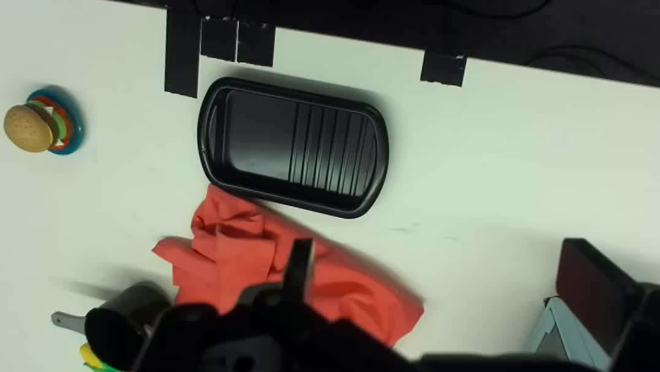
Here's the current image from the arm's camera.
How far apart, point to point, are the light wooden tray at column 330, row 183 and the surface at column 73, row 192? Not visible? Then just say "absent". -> absent
If you stretched a string from the toy burger at column 42, row 123 straight to the surface at column 92, row 216, how long would it be? Not visible? Then just say "absent". -> The toy burger at column 42, row 123 and the surface at column 92, row 216 are 0.166 metres apart.
Find the depth of the surface at column 490, row 279. -> The camera sees the surface at column 490, row 279 at a depth of 0.599 metres.
From the camera, how far is the surface at column 75, row 320? -> The surface at column 75, row 320 appears at a camera distance of 0.729 metres.
Locate the cloth with one point. Not visible? Then just say "absent". -> column 344, row 277
